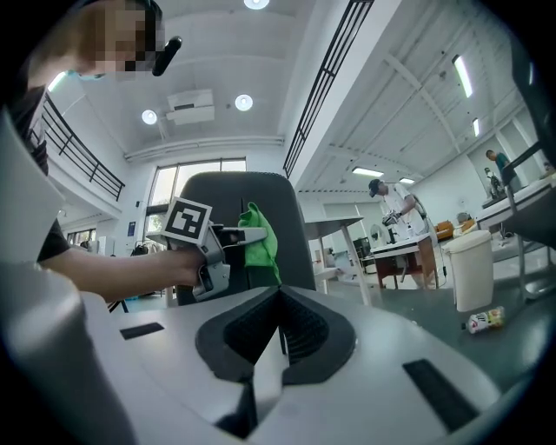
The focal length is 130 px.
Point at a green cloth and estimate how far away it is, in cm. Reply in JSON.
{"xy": [261, 252], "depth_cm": 27.2}
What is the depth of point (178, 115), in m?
2.804
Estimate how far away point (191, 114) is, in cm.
295.8
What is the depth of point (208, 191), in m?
0.310
